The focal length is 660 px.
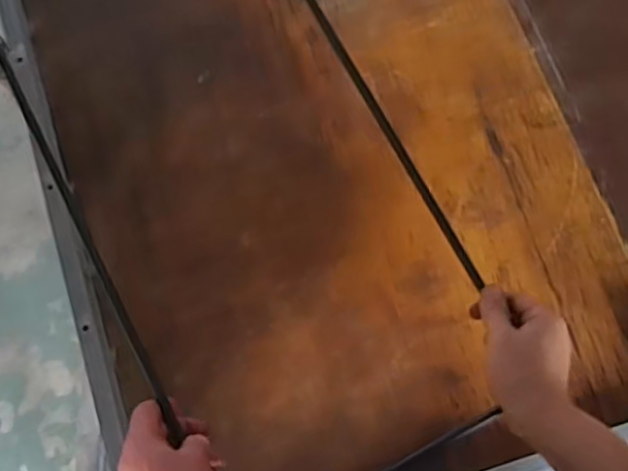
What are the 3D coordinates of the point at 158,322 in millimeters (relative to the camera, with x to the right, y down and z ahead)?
(-183, 105, 780)

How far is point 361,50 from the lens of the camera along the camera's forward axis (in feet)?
2.94

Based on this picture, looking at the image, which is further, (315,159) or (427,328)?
(315,159)

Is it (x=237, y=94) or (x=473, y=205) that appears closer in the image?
(x=473, y=205)

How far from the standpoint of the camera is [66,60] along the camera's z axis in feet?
3.05

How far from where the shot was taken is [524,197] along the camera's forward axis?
80.7cm

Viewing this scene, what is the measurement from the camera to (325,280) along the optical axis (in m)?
0.80

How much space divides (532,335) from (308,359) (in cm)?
28.0

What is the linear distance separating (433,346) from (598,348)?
0.18 m

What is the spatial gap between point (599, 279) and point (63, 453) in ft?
4.01

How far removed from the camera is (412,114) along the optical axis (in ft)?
2.83

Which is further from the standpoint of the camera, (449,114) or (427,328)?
(449,114)

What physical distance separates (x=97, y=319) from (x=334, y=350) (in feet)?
0.91

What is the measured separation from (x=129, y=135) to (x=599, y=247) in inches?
23.62

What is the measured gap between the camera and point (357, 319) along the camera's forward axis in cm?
77.2

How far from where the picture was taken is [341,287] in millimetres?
788

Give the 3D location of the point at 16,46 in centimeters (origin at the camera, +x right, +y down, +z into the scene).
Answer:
(-39.2, -24.5, 92.1)

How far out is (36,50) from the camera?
36.46 inches

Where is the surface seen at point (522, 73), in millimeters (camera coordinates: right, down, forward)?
(266, -202, 864)

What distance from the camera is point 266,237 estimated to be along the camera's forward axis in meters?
0.82

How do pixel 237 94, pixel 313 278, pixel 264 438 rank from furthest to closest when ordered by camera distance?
pixel 237 94 → pixel 313 278 → pixel 264 438

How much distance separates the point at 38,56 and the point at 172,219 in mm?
300

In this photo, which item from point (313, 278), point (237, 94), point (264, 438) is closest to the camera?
point (264, 438)
